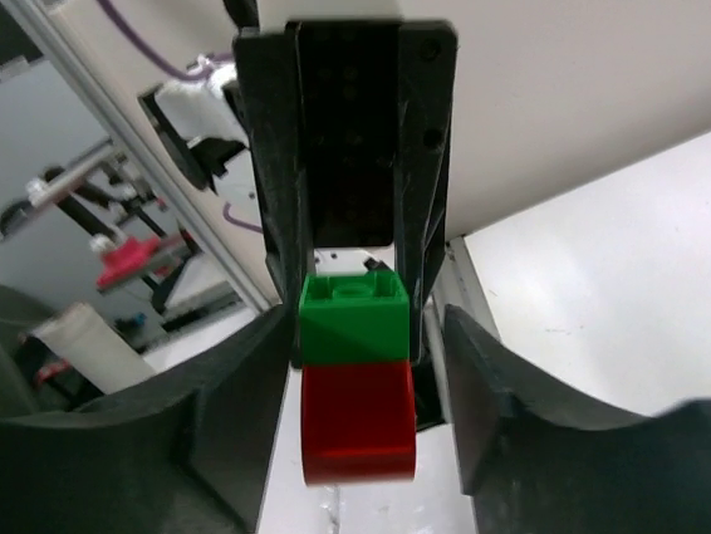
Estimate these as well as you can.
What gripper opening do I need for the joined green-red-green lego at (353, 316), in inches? 1.2
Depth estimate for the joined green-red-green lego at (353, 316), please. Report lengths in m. 0.141
